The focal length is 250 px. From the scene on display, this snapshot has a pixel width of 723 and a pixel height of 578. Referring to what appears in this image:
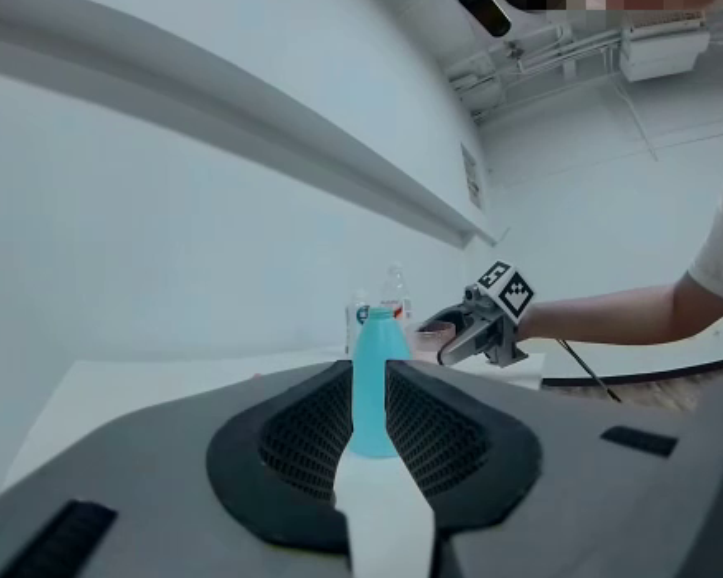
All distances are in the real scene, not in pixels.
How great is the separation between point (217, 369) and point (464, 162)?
2.17 m

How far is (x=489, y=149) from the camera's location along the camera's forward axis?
242.1 cm

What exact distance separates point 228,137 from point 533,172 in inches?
111.29

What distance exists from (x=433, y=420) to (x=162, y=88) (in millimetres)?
891

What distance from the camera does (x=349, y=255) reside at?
975 mm

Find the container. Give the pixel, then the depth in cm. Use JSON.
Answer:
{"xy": [373, 388], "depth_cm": 23.1}

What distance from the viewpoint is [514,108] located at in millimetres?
2150

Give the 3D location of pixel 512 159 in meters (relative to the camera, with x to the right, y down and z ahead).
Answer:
(1.706, -1.399, 2.265)

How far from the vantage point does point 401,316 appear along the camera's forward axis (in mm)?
514

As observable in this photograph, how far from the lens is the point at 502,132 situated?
2307 millimetres

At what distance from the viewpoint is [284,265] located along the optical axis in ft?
2.50

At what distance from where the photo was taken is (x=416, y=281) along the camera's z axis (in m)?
1.35

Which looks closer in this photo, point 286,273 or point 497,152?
point 286,273

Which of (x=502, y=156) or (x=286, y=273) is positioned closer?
(x=286, y=273)

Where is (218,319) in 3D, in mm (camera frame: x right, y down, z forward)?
(-367, 88, 609)

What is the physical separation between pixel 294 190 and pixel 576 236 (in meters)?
2.56

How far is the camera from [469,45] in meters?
1.48

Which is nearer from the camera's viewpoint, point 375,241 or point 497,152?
point 375,241
